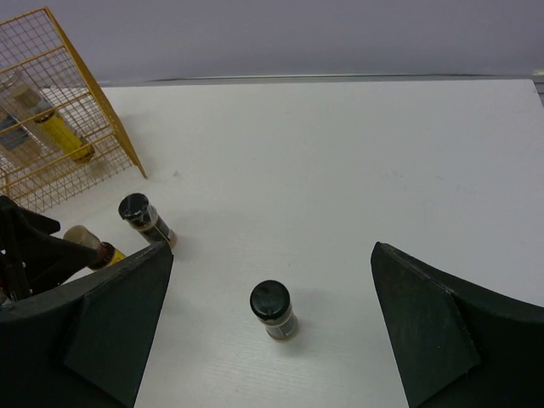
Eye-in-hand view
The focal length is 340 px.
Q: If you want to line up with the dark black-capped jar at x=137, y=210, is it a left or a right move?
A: left
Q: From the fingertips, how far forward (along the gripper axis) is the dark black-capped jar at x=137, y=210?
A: The dark black-capped jar at x=137, y=210: 0.190m.
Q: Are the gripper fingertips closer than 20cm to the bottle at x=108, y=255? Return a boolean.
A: false
